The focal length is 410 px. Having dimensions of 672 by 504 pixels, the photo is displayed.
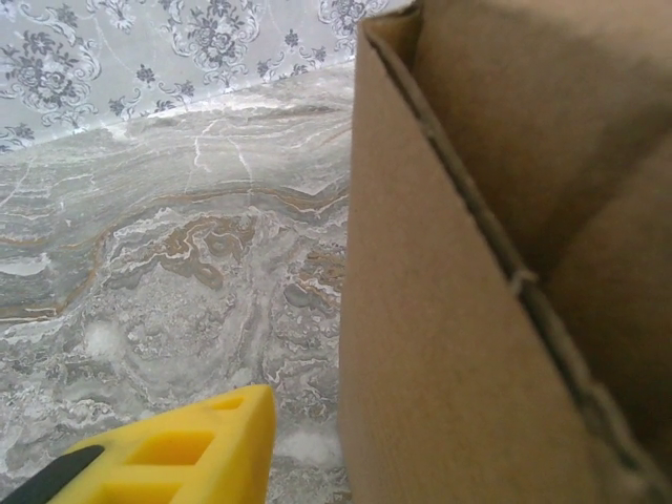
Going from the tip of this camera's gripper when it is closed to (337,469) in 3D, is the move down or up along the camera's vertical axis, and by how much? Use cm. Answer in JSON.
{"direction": "down", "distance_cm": 5.0}

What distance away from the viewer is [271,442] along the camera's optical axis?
0.09 meters

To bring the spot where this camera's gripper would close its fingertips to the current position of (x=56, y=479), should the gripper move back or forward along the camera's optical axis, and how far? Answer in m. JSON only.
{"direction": "back", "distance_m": 0.038}

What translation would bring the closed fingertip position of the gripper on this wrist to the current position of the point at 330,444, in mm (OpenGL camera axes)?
(-6, -43, -73)

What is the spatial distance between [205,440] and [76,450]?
19mm

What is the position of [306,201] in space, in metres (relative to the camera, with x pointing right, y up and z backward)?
(-0.021, 0.031, -0.245)

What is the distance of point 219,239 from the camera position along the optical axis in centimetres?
22.7

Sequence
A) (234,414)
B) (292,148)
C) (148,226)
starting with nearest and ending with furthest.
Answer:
(234,414) → (148,226) → (292,148)

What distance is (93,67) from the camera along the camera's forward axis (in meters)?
0.28

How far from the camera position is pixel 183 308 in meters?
0.20

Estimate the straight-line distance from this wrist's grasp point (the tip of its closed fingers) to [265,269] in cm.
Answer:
13.2

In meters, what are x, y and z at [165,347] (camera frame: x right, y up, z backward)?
(-0.081, -0.044, -0.190)

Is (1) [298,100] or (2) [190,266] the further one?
(1) [298,100]

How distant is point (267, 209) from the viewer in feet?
0.79

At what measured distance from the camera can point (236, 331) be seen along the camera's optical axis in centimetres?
19.5

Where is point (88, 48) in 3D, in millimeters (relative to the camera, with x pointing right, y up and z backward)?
(-166, 134, -268)

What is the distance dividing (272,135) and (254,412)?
233 millimetres

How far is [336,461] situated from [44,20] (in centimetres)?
29.7

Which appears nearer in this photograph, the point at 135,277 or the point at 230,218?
the point at 135,277

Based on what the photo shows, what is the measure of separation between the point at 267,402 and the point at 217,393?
10.5 centimetres

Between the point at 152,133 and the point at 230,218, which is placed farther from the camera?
the point at 152,133

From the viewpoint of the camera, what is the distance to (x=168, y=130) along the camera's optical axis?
282mm

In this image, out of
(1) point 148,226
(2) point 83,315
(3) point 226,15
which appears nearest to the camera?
(2) point 83,315

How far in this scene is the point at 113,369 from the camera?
0.599 feet

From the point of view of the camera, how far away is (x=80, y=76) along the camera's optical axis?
27.6 cm

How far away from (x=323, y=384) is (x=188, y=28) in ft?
0.86
